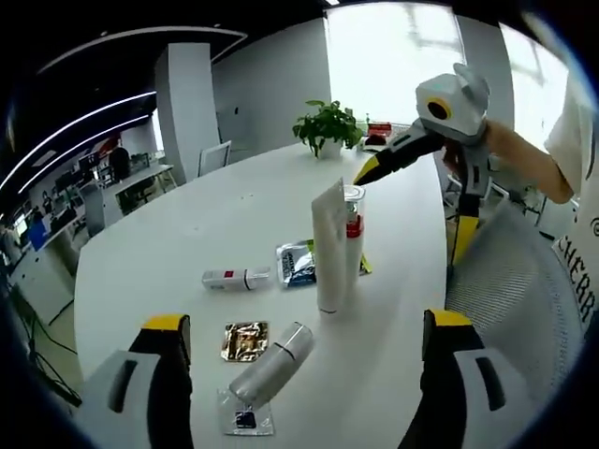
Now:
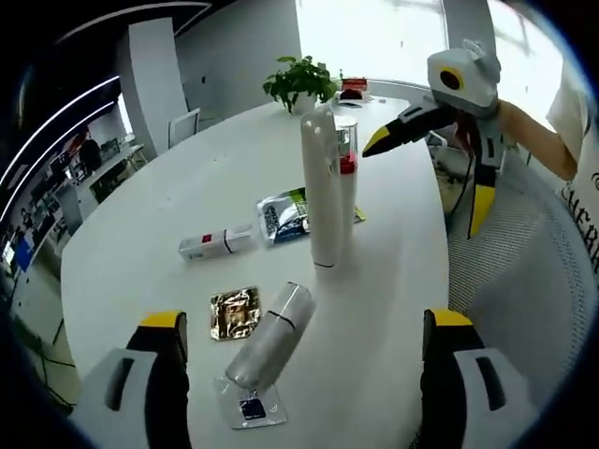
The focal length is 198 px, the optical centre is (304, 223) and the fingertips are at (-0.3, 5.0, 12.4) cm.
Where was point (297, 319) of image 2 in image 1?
[297, 352]
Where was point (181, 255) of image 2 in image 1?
[203, 285]
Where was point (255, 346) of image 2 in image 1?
[258, 369]
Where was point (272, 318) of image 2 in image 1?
[277, 349]
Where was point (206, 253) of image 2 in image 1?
[227, 286]
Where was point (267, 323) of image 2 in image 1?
[271, 352]
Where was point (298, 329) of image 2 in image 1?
[297, 361]
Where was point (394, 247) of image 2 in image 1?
[394, 298]
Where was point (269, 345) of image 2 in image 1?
[270, 370]
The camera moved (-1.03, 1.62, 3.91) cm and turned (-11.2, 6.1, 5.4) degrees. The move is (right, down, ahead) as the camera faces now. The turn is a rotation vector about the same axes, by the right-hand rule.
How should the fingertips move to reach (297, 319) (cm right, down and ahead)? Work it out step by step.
Same point in image 1: (297, 352)
Lens distortion: too large to triangulate
Depth by eye ≈ 18.1 cm
Right of the camera ≈ -0.7 cm
Down from the camera ≈ 9.5 cm
From the fingertips = (right, down, depth) - fingertips = (-0.7, 9.5, 18.1) - (-0.3, 5.0, 12.4) = (-0.4, 4.5, 5.7) cm
Between the fingers? no
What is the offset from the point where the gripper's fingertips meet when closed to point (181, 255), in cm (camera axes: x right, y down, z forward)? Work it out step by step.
Same point in image 1: (203, 285)
Lens distortion: too large to triangulate
Depth by eye ≈ 25.5 cm
Right of the camera ≈ -18.6 cm
Down from the camera ≈ 4.8 cm
From the fingertips = (right, down, depth) - fingertips = (-18.6, 4.8, 25.5) - (-0.3, 5.0, 12.4) = (-18.3, -0.2, 13.1) cm
Between the fingers? no
